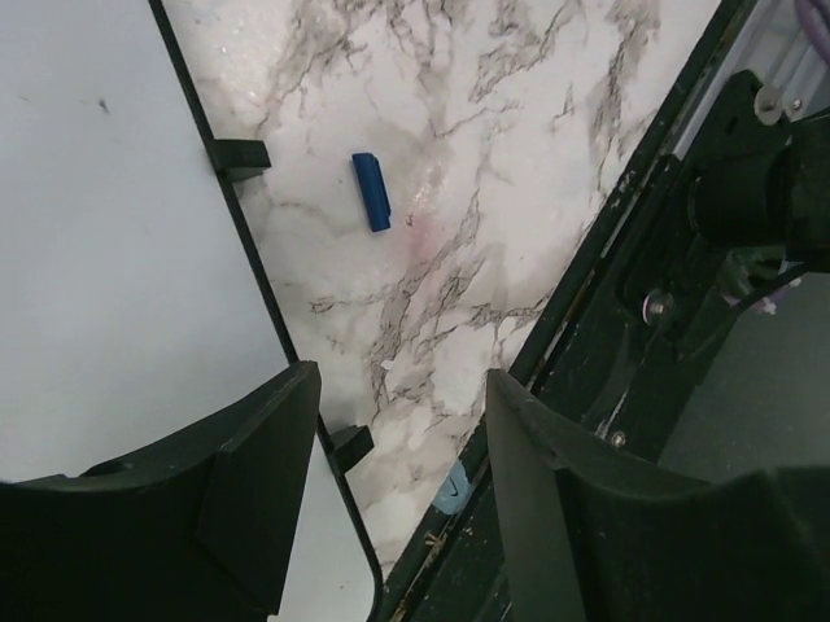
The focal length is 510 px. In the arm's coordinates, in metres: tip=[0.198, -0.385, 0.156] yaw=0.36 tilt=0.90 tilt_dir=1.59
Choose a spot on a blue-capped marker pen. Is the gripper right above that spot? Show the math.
Blue-capped marker pen: pixel (367, 167)
Spot straight below the gripper: (309, 340)
Error right in the image ≈ 0.029 m
Error up in the image ≈ 0.092 m
Image right, in the arm's axes = (cos(yaw), sin(yaw)) = (cos(0.36), sin(0.36)) = (0.936, 0.352)
Image up, in the arm's axes = (-sin(yaw), cos(yaw)) = (-0.352, 0.936)
Move = error right × image right + error up × image up = 0.029 × (0.936, 0.352) + 0.092 × (-0.352, 0.936) = (-0.005, 0.096) m
Goal = tip + move = (0.198, -0.385) + (-0.005, 0.096) = (0.193, -0.289) m
Length of the move = √((-0.005)² + 0.096²) = 0.096 m
Lined up (within 0.02 m)? 0.096 ≥ 0.02, so no
